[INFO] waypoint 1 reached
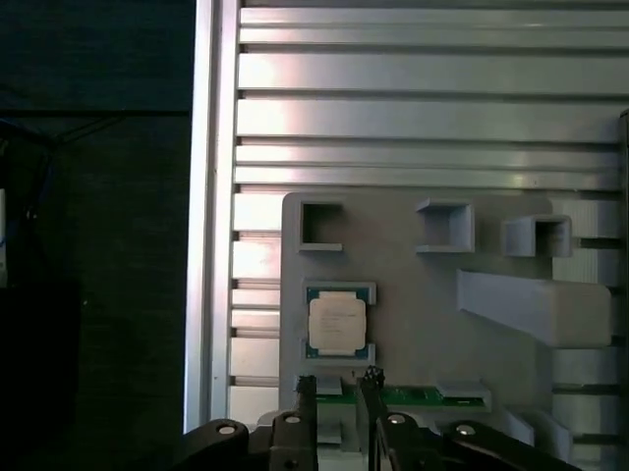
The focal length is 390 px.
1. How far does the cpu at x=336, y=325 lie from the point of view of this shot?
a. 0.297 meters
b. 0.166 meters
a
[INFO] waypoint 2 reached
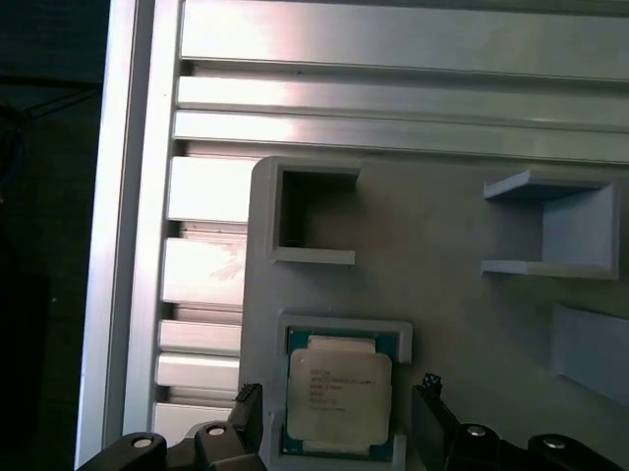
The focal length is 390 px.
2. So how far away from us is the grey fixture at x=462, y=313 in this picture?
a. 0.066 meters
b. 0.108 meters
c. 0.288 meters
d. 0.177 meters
d
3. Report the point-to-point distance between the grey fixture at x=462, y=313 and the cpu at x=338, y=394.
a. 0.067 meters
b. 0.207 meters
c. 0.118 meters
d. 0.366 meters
a
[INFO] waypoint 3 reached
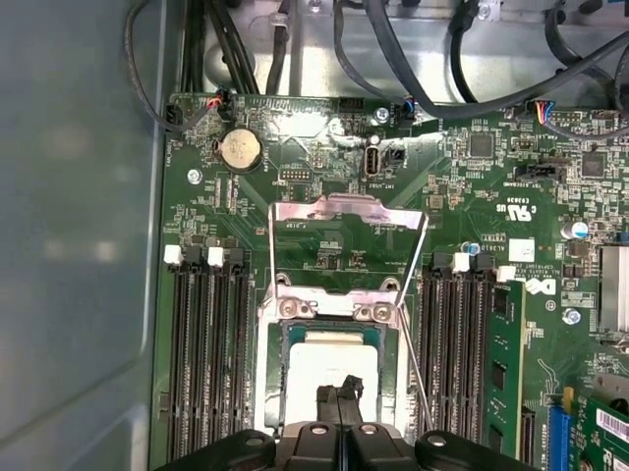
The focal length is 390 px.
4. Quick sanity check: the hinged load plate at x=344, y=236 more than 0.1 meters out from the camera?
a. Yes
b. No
a
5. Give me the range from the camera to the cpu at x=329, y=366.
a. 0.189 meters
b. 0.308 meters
a
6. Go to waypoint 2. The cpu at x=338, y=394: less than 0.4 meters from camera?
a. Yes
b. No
a
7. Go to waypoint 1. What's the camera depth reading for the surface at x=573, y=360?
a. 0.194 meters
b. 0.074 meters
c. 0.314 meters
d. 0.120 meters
c
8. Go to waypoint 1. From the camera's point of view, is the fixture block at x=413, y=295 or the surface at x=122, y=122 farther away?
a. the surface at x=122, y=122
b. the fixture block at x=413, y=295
a
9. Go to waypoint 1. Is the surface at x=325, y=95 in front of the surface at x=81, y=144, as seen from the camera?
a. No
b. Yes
b
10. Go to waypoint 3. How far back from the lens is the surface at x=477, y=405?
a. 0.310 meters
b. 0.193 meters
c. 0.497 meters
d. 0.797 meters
b
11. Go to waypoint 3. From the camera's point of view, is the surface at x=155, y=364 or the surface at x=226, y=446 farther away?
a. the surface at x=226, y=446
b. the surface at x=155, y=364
b
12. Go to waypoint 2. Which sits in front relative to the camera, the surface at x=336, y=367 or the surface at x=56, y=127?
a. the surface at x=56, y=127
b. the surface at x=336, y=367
b
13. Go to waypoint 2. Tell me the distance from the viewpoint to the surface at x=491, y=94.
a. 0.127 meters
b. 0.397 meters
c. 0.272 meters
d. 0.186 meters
d
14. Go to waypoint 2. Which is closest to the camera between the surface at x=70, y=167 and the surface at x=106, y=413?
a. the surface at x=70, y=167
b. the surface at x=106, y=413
b
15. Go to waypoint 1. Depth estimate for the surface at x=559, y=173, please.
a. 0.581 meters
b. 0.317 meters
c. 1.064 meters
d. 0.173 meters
b
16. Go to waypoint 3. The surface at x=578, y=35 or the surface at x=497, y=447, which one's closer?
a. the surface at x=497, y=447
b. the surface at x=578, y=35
a
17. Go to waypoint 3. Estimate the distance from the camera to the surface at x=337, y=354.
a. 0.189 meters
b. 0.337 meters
a
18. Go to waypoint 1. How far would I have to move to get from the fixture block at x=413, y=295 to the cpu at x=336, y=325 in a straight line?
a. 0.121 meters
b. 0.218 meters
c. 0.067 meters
c
